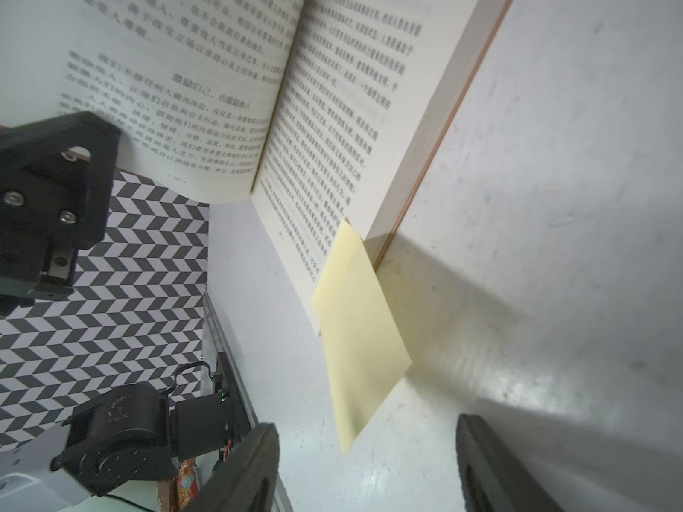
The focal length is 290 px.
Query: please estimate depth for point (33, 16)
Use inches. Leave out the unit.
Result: 5
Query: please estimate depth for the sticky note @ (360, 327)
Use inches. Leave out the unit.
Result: 5
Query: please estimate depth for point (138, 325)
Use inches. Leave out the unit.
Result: 22
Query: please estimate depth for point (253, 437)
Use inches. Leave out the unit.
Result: 3
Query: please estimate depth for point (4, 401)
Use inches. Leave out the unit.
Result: 19
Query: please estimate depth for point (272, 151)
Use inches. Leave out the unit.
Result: 8
